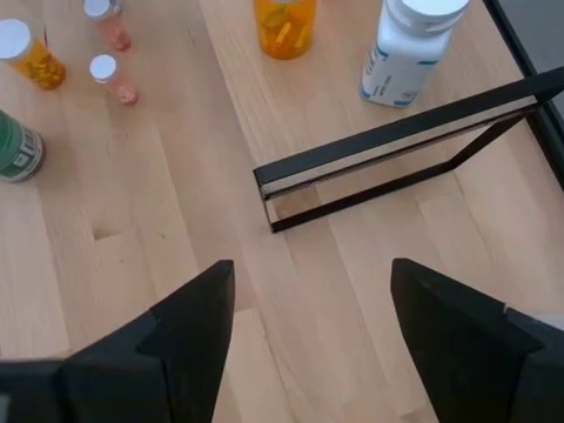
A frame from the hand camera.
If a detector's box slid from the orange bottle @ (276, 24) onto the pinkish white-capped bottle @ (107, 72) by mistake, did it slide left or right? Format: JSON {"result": "left"}
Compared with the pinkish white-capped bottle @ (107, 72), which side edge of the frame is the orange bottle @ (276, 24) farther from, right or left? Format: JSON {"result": "left"}
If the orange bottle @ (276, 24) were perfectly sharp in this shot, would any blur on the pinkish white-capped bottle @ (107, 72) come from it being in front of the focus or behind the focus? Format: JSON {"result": "behind the focus"}
